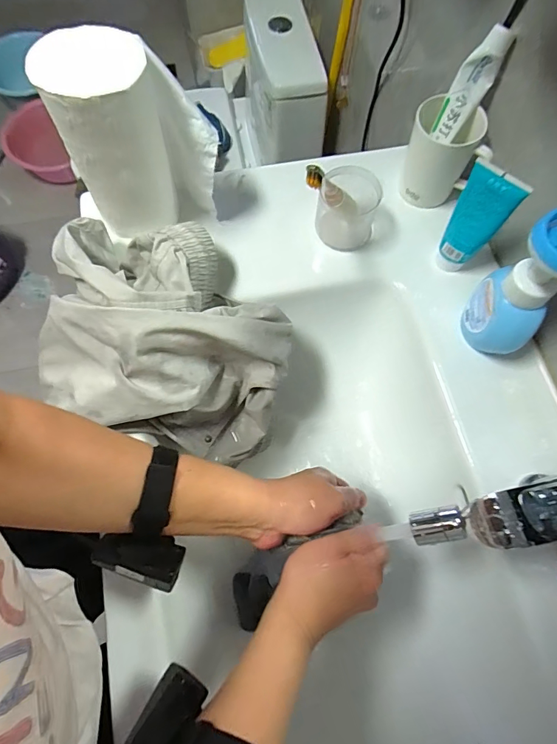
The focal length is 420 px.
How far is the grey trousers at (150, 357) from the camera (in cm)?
45.6
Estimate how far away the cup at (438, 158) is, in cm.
52.7
